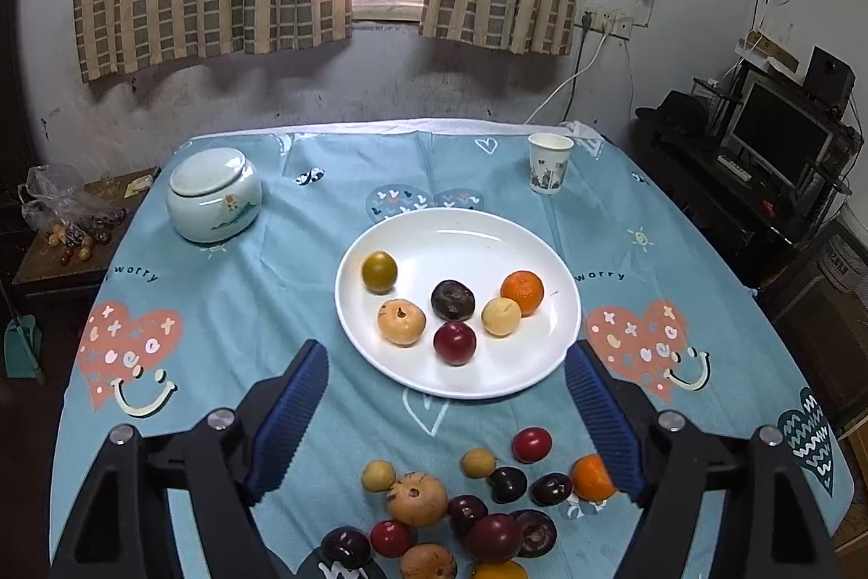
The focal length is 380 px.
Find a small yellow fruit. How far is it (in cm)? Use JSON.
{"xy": [378, 476], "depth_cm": 24.2}
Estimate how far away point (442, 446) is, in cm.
28.3
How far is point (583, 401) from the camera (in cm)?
10.0
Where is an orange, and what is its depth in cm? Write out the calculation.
Position in the image: (522, 284)
Edge pixels: (508, 275), (539, 305)
Size in pixels = √((539 - 508)² + (305 - 275)²) = 43 px
Physical size ≈ 4.5 cm
Distance = focal length × physical size / size in pixels = 380 × 4.5 / 43 = 39.8 cm
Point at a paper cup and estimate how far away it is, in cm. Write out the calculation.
Position in the image: (549, 151)
Edge pixels: (529, 163), (567, 163)
Size in pixels = 567 - 529 = 38 px
Physical size ≈ 5.8 cm
Distance = focal length × physical size / size in pixels = 380 × 5.8 / 38 = 58.0 cm
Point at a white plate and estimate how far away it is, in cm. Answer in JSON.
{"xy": [477, 248], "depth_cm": 45.8}
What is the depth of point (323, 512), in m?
0.225
